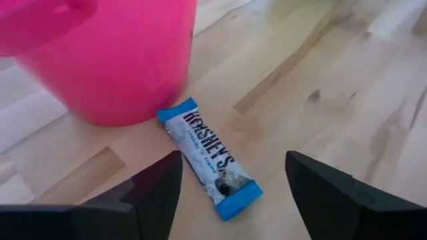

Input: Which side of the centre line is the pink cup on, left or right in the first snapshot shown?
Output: left
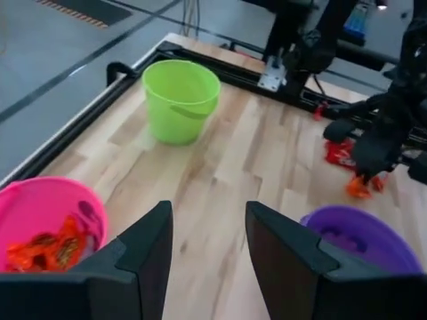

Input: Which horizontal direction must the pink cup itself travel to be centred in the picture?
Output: right
